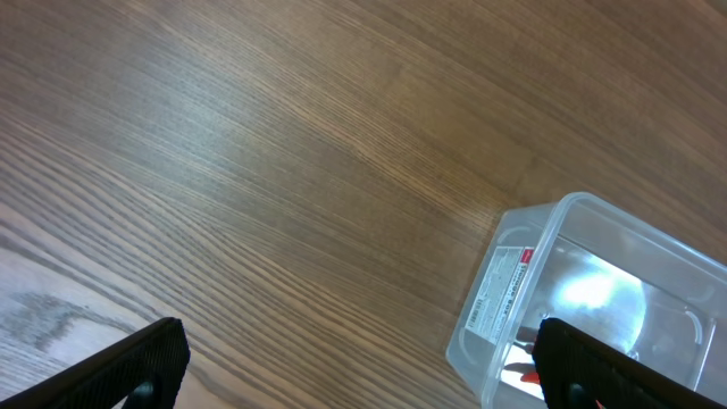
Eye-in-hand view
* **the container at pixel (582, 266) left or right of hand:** right
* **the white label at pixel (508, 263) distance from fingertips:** 243mm
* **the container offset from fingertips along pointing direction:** 245mm
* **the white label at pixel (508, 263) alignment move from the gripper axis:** right 120mm and down 105mm
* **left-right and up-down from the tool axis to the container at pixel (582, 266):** right 228mm and down 153mm
